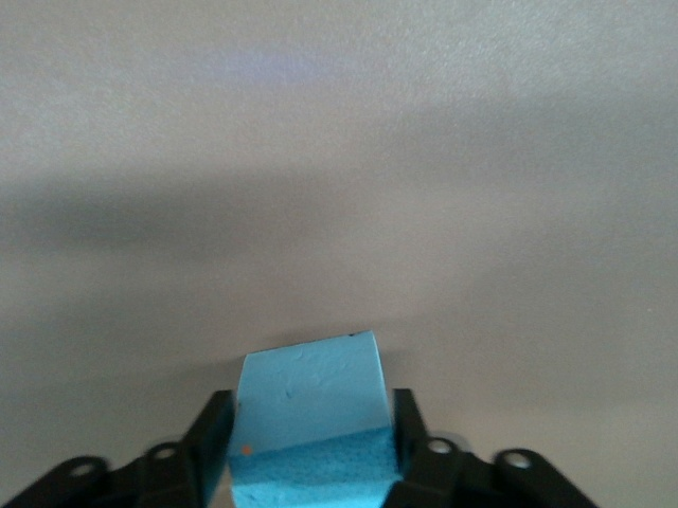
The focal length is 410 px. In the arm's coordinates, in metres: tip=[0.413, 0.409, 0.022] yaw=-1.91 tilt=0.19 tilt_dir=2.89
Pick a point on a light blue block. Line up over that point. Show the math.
Light blue block: pixel (307, 407)
Where the gripper would land: (314, 404)
Error right in the image ≈ -0.002 m
Error up in the image ≈ 0.010 m
Image right, in the arm's axes = (cos(yaw), sin(yaw)) = (cos(-1.91), sin(-1.91)) = (-0.333, -0.943)
Image up, in the arm's axes = (-sin(yaw), cos(yaw)) = (0.943, -0.333)
Move = error right · image right + error up · image up = -0.002 · (-0.333, -0.943) + 0.010 · (0.943, -0.333) = (0.010, -0.001) m
New position = tip + move = (0.413, 0.409) + (0.010, -0.001) = (0.423, 0.408) m
Length of the move = √(0.010² + (-0.001)²) = 0.010 m
Lined up already (within 0.02 m)? 0.010 < 0.02, so yes
